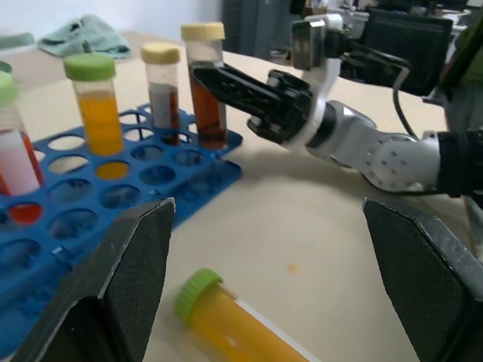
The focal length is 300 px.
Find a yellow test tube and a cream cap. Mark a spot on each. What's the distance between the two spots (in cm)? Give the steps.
Yellow test tube: pixel (238, 332), depth: about 15.8 cm
Cream cap: pixel (200, 32), depth: about 22.5 cm
Offset across the image: about 19.8 cm
Depth offset = 22.5 - 15.8 = 6.7 cm
Total distance = sqrt(offset across the image^2 + depth offset^2) = sqrt(19.8^2 + 6.7^2) = 20.9 cm
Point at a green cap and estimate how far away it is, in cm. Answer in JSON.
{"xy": [89, 67], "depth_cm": 20.2}
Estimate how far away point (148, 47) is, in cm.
25.2
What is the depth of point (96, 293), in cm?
5.5
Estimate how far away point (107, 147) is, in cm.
24.1
